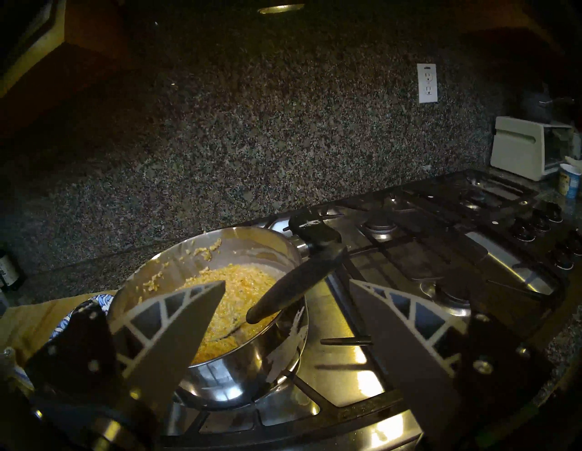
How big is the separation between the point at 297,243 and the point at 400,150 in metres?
0.56

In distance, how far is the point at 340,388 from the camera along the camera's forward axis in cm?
22.5

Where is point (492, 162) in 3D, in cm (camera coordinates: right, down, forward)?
(75.0, -22.4, 68.0)

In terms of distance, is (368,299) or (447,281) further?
(447,281)

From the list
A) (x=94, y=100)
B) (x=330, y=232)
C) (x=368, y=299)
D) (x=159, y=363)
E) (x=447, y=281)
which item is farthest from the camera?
(x=94, y=100)

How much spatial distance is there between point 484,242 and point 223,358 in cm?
46.8

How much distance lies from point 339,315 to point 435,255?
0.633 feet

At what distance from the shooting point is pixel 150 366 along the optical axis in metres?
0.06

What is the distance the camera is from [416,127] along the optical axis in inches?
24.03

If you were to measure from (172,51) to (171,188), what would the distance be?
1.098 feet

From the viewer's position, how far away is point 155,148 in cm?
52.3

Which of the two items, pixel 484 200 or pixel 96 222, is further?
pixel 96 222

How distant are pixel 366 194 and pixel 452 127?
389 millimetres

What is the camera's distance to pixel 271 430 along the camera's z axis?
0.546 ft

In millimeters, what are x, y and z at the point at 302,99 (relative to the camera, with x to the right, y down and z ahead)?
(39, -312, 535)

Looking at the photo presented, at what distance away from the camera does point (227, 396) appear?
0.16m

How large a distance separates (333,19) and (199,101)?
385 mm

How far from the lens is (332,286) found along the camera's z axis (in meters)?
0.36

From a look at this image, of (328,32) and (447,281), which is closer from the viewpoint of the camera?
(447,281)

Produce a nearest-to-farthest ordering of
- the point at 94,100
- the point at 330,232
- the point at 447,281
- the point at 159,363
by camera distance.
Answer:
the point at 159,363
the point at 330,232
the point at 447,281
the point at 94,100

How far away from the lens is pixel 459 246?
13.51 inches

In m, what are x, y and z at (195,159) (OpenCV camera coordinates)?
(-0.235, -0.165, 0.552)

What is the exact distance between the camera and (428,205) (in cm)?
48.1
